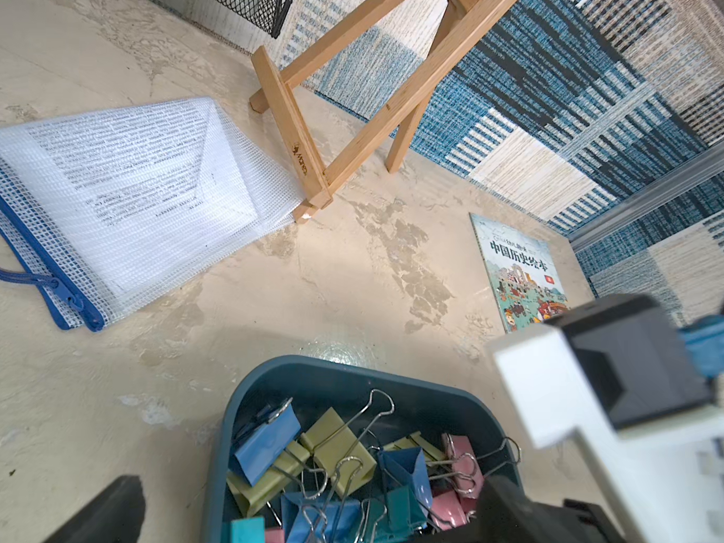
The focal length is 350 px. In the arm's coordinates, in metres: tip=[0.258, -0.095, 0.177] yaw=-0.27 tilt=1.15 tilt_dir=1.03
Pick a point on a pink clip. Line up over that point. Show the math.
Pink clip: at (273, 535)
Spot straight below the gripper: (214, 518)
Gap right in the picture ~ 0.050 m
Gap up in the picture ~ -0.004 m
Picture right, in the arm's axes = (cos(yaw), sin(yaw)) = (cos(-0.27), sin(-0.27)) = (0.964, -0.267)
Picture up, in the arm's axes = (-sin(yaw), cos(yaw)) = (0.267, 0.964)
Move = gap right * picture right + gap up * picture up = 0.050 * (0.964, -0.267) + (-0.004) * (0.267, 0.964) = (0.047, -0.017) m
New position = tip + move = (0.258, -0.095) + (0.047, -0.017) = (0.305, -0.112) m
Distance to move = sqrt(0.047**2 + (-0.017)**2) = 0.050 m
Lined up already (within 0.02 m)? 0.050 >= 0.02, so no
